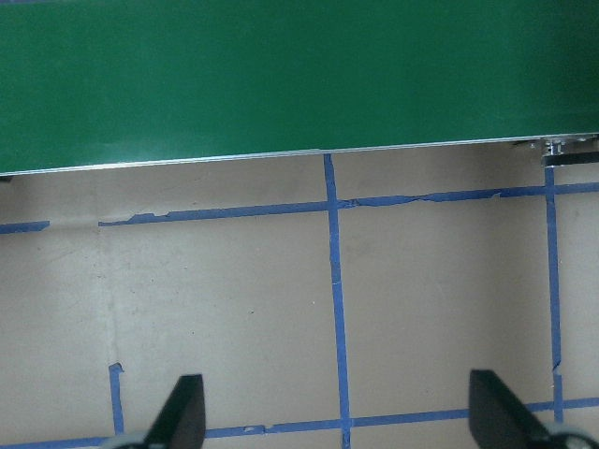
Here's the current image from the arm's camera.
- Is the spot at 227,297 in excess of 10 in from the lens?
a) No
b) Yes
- b
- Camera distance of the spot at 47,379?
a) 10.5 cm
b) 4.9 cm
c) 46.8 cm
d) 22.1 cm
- c
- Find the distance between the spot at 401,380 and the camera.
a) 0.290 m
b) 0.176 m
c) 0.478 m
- c
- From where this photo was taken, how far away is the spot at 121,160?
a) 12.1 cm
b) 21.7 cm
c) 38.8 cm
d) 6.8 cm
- c
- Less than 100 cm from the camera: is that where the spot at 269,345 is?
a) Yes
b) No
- a
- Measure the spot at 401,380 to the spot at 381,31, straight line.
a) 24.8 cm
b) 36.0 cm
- b
